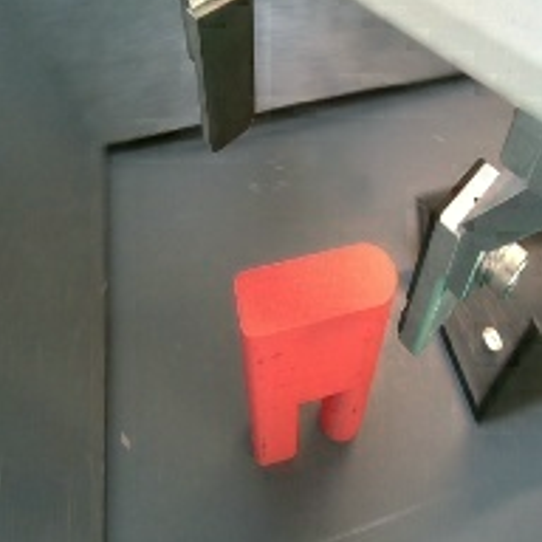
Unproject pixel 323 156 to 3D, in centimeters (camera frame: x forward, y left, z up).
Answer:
(35.3, -4.2, 6.8)

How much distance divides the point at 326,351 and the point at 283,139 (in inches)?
8.38

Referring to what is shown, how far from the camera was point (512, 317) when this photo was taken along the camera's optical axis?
27.1cm

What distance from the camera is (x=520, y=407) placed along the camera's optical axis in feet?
0.809

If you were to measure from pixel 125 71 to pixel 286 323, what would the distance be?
25.3 cm

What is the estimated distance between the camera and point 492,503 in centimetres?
22.5

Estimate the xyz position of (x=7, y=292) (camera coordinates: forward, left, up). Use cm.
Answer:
(23.4, 13.8, -0.8)

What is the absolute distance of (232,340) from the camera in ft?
0.907

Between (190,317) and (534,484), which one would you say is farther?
(190,317)

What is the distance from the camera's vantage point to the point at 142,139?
0.358 metres

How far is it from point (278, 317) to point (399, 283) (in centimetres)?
15.5

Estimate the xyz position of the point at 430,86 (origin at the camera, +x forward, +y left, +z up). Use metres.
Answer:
(0.392, -0.141, 0.123)

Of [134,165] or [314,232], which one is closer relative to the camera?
[314,232]

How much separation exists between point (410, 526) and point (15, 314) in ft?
0.727

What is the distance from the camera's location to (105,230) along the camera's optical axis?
0.322 meters

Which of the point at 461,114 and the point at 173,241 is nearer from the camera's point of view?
the point at 173,241

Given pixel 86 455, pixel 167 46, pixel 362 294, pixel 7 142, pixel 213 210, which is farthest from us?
pixel 167 46

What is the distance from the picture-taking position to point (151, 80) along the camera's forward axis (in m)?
0.350

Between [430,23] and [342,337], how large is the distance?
113 mm

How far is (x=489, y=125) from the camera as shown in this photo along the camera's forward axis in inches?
14.48

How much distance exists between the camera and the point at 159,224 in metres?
0.323

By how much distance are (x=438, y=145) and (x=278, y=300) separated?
24.7 cm

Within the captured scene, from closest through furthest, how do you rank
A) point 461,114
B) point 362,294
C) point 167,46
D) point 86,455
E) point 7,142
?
point 362,294 < point 86,455 < point 7,142 < point 167,46 < point 461,114
